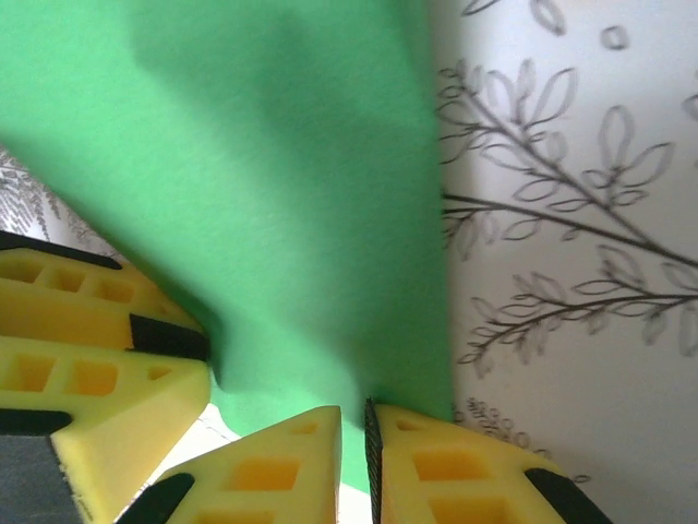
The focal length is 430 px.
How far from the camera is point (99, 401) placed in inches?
3.58

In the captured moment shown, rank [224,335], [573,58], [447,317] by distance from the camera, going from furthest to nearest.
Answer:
1. [224,335]
2. [447,317]
3. [573,58]

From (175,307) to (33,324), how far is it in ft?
0.114

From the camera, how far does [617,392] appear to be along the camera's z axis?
0.212 feet

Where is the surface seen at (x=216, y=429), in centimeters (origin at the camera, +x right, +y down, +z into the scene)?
(-4.4, 5.5, 13.8)

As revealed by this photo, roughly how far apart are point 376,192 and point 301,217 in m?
0.017

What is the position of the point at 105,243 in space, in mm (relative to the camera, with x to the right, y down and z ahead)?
(-87, -6, 149)

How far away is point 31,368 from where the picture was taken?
0.094 meters

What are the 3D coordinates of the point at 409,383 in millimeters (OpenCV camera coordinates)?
(12, 25, 86)

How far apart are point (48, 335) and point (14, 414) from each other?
0.036 m

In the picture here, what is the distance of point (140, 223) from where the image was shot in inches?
3.93

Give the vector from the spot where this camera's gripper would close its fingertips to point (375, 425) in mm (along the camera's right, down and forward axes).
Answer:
(3, -5, -13)

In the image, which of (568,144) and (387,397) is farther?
(387,397)

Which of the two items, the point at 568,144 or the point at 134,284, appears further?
the point at 134,284

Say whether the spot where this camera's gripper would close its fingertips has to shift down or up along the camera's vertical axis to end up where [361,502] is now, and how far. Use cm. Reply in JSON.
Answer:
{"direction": "down", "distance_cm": 2.5}

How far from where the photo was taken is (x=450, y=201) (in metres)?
0.072

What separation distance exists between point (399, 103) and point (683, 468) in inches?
2.76

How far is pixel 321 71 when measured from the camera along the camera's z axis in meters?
0.071

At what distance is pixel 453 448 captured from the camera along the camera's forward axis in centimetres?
7.0

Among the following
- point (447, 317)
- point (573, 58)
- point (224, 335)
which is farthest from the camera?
point (224, 335)

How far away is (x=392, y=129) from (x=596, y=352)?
4.8 centimetres

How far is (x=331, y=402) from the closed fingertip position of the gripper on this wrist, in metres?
0.011

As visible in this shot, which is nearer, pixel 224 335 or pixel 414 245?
pixel 414 245

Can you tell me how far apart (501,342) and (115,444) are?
0.273 feet

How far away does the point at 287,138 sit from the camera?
3.05 inches

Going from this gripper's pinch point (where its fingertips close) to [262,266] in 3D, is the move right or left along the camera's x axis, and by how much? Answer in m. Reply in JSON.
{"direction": "left", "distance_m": 0.021}

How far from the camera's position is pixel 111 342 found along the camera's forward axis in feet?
0.386
